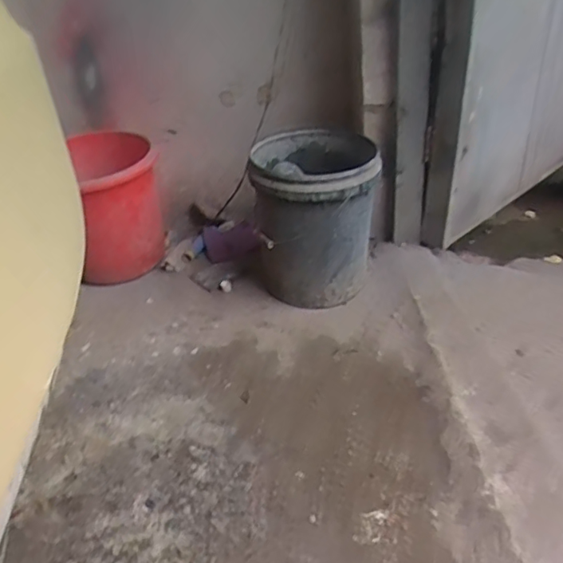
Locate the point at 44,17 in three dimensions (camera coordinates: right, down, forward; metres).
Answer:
(-0.683, -0.761, 1.587)

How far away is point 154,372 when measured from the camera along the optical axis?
4.165 feet

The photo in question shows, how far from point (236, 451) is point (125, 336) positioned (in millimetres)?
491

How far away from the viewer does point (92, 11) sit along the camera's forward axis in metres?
1.561

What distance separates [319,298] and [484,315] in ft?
1.332

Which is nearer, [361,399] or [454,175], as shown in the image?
[361,399]

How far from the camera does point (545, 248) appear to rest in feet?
6.620

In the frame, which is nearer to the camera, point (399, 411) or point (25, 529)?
point (25, 529)

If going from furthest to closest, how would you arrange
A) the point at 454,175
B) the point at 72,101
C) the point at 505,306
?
the point at 72,101 > the point at 454,175 > the point at 505,306

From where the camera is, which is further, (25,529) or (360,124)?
(360,124)

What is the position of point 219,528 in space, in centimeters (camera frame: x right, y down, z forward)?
(-10.3, 41.0, 91.6)

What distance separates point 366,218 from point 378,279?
0.753 feet

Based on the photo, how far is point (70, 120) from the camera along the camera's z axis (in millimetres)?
1796

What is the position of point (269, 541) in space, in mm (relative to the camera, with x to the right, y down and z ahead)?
(-20, 416, 882)

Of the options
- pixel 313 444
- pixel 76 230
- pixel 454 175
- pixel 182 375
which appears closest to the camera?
pixel 76 230

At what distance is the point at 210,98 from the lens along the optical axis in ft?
5.521

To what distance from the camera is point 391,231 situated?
5.373 feet

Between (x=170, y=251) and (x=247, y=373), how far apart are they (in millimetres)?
603

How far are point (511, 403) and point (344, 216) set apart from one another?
529mm

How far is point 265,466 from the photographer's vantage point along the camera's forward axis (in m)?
1.013

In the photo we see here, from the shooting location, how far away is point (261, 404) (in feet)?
3.775

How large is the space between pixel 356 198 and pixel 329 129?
31.3 centimetres

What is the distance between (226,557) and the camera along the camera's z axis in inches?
34.30
